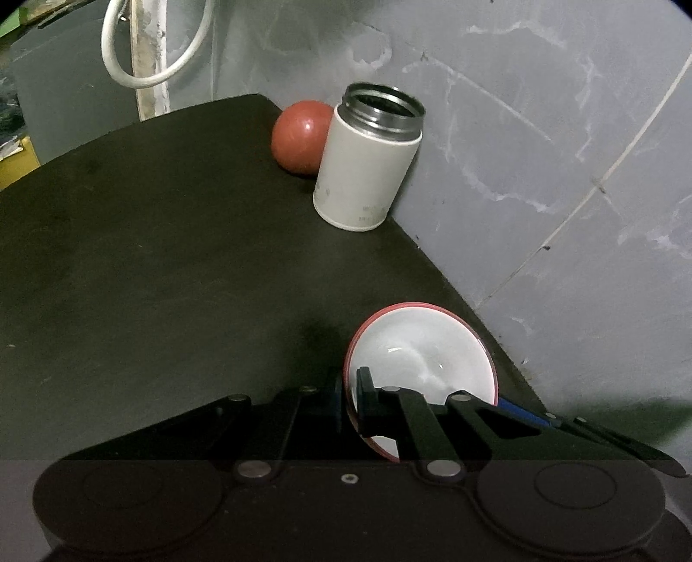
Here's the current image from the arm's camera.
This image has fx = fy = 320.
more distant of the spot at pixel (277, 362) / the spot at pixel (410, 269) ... the spot at pixel (410, 269)
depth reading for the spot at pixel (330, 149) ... 218 mm
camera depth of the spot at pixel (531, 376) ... 235 mm
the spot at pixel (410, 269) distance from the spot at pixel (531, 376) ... 139 mm
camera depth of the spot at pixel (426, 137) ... 223 mm
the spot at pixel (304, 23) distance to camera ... 249 mm
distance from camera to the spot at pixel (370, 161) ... 210 mm
